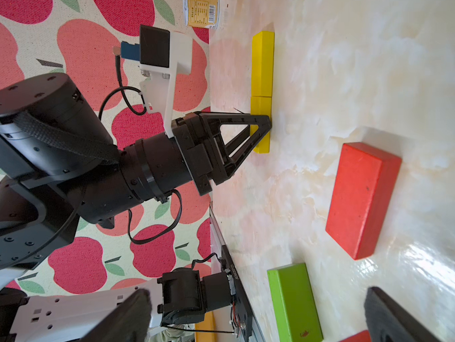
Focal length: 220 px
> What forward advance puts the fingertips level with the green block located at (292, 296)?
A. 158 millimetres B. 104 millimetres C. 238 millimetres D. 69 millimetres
D.
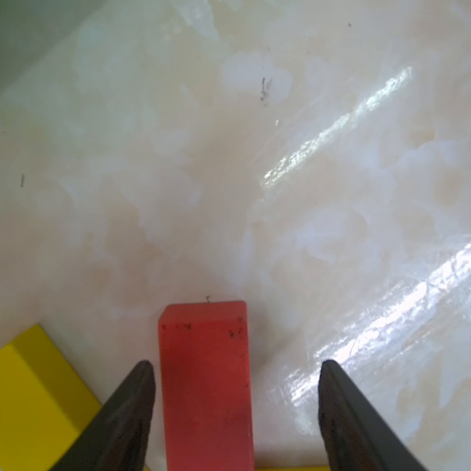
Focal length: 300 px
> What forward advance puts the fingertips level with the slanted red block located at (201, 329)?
9 millimetres.
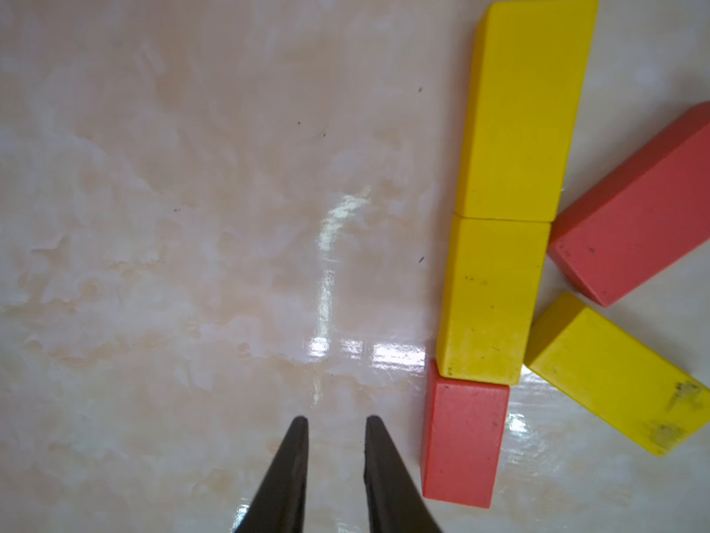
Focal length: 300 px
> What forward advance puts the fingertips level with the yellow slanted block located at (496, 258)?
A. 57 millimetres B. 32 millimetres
B.
